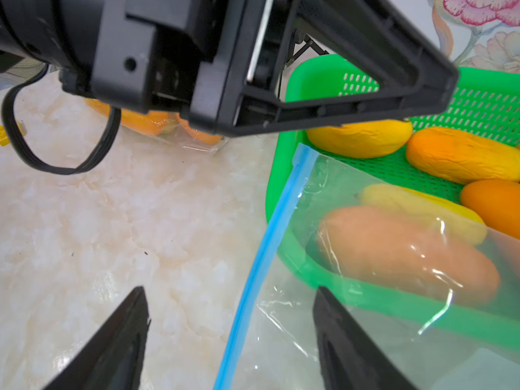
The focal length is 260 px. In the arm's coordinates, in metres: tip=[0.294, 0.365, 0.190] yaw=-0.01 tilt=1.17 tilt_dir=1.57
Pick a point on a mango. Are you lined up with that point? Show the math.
Mango: at (460, 157)
Going straight down, the gripper lands at: (240, 355)
Offset right in the picture ≈ 0.242 m
Offset up in the picture ≈ 0.161 m
Picture right, in the arm's axes = (cos(yaw), sin(yaw)) = (cos(-0.01), sin(-0.01)) = (1.000, -0.010)
Picture up, in the arm's axes = (-sin(yaw), cos(yaw)) = (0.010, 1.000)
Move = offset right × picture right + offset up × picture up = 0.242 × (1.000, -0.010) + 0.161 × (0.010, 1.000) = (0.244, 0.159) m
Target = tip + move = (0.294, 0.365) + (0.244, 0.159) = (0.538, 0.524) m
Length of the move = √(0.244² + 0.159²) = 0.291 m
Lined up (within 0.02 m)? 0.291 ≥ 0.02, so no
